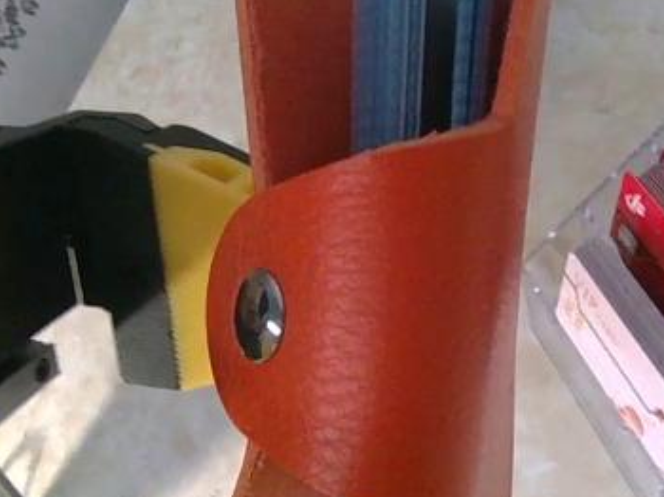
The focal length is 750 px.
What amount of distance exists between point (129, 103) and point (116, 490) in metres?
0.306

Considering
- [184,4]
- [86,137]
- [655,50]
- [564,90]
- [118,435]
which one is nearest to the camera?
[86,137]

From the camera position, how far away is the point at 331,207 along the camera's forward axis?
7.0cm

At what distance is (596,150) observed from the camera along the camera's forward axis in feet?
1.097

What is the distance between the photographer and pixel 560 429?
294mm

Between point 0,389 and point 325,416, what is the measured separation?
0.121 metres

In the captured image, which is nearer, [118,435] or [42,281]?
[42,281]

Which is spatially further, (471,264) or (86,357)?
(86,357)

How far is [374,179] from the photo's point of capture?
68 millimetres

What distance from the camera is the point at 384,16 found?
8.0cm

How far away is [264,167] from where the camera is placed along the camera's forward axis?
84mm

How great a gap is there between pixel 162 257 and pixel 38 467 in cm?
40.3

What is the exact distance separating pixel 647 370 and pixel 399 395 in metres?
0.192

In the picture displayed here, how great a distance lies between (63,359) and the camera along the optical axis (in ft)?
1.787

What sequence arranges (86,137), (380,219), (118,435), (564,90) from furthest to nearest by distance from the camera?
(118,435), (564,90), (86,137), (380,219)

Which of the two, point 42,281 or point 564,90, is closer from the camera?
point 42,281

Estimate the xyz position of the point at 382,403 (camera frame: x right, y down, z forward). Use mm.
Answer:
(5, 15, 69)

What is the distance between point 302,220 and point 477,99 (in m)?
0.024

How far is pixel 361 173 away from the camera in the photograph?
0.225 feet

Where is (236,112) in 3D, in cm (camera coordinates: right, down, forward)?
(-6.3, -9.0, 52.5)

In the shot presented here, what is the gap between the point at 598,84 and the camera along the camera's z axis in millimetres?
348

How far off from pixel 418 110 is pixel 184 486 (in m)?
0.381

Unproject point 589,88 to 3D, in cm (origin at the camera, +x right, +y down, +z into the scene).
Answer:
(12.3, -7.7, 35.0)
